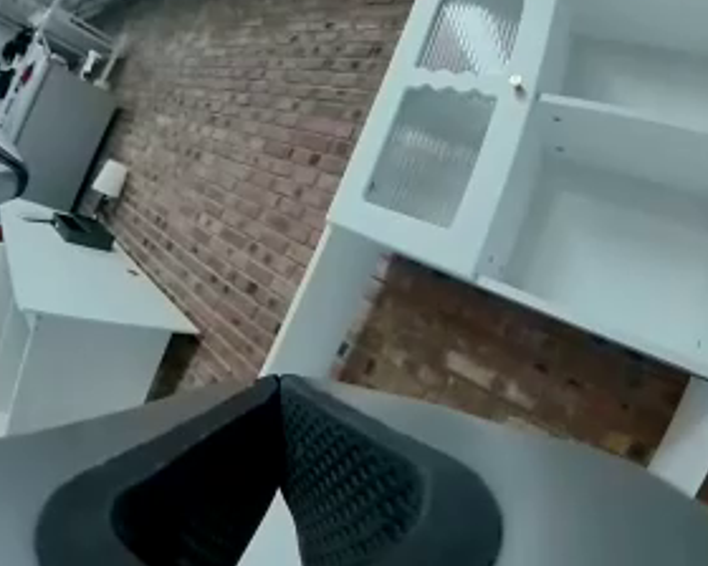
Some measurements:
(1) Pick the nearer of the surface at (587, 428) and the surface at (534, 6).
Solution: The surface at (534, 6).
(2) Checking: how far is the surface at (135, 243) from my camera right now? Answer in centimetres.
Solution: About 165.4 cm.
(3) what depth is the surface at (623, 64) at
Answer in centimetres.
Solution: Approximately 69.8 cm.
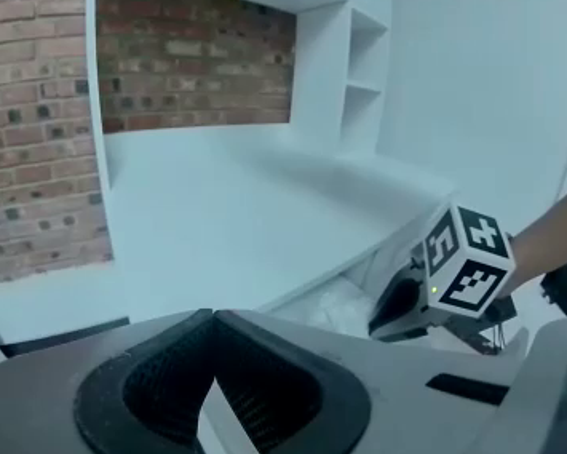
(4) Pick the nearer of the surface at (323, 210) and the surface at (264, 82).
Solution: The surface at (323, 210).
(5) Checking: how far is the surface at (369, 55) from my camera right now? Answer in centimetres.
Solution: About 85.1 cm.
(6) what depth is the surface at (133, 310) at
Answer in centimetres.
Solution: Approximately 19.8 cm.
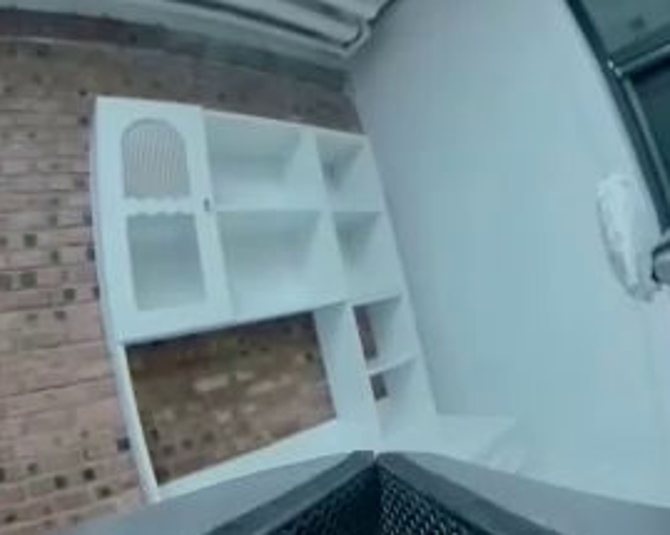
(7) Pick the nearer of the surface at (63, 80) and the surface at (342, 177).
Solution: The surface at (63, 80).
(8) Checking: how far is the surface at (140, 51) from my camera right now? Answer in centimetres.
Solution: About 131.7 cm.
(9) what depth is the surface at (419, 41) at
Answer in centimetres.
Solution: Approximately 159.8 cm.
